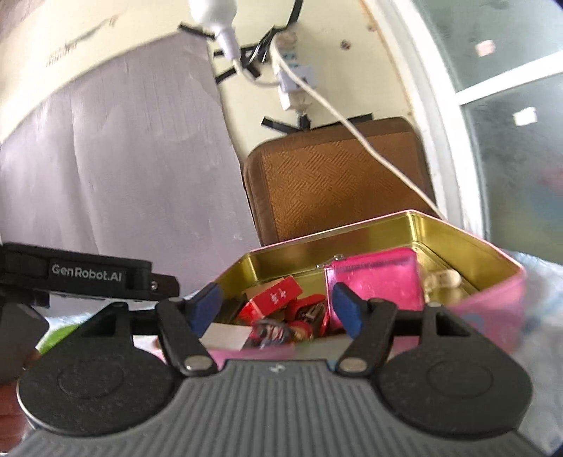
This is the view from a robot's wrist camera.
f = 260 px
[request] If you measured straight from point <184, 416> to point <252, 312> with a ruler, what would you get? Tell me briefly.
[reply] Just about 7.8 inches.
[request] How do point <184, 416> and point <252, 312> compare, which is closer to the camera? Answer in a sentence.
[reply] Point <184, 416> is nearer the lens.
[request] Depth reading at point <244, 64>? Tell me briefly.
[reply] 16.5 inches.
